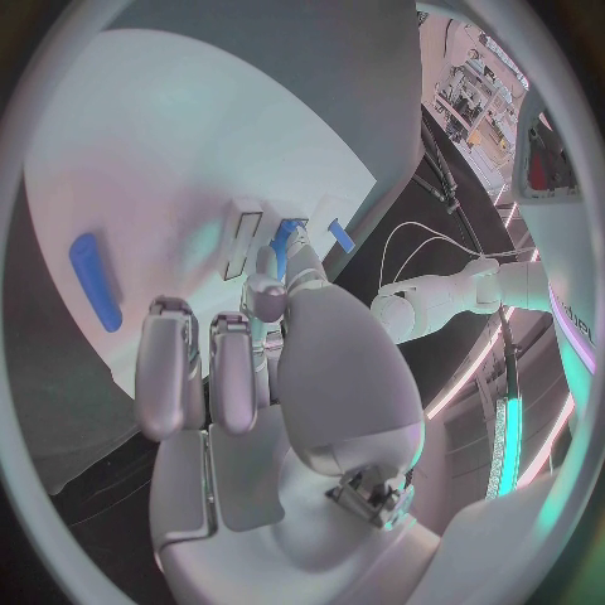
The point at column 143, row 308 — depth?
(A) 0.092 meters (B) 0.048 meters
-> (A) 0.092 meters
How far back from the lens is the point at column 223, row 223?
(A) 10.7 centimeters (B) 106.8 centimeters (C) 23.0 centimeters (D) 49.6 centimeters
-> (A) 10.7 centimeters
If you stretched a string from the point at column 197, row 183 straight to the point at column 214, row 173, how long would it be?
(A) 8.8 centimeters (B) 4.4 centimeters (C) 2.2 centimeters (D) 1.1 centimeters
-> (D) 1.1 centimeters
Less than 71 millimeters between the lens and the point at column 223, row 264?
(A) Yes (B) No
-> (B) No
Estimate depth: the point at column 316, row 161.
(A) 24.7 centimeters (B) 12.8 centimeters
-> (B) 12.8 centimeters
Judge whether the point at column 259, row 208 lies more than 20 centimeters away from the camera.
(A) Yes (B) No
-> (B) No
